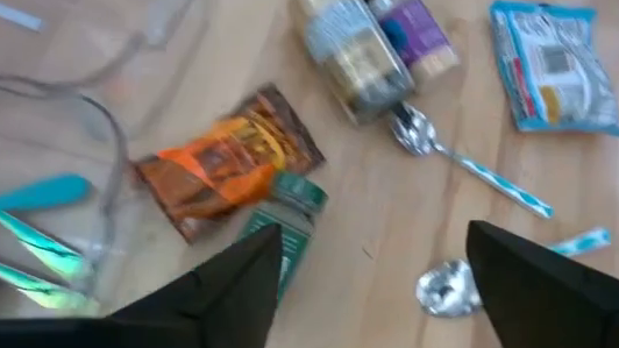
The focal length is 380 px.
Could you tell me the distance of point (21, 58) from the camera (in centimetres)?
28.4

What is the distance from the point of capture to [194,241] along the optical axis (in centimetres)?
26.0

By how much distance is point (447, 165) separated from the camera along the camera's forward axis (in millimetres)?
327

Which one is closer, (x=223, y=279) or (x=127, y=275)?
(x=223, y=279)

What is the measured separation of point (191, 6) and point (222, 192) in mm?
167

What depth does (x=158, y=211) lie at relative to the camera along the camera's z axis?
0.275 meters

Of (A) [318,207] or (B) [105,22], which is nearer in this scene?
(A) [318,207]

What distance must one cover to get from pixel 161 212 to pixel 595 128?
394mm

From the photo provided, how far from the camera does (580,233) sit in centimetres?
33.6

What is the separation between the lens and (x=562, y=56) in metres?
0.340

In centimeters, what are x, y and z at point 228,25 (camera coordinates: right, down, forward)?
(-6.8, -12.6, 32.1)

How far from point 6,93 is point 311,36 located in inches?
8.62

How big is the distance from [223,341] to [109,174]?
24.3 centimetres

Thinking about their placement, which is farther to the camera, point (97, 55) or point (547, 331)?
point (97, 55)

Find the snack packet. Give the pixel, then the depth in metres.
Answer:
[228, 161], 0.271 metres

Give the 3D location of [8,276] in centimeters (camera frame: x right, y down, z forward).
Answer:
(-18.3, 6.2, 24.4)

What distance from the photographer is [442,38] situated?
304 millimetres

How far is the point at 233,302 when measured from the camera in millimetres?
73

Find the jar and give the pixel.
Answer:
(297, 229)
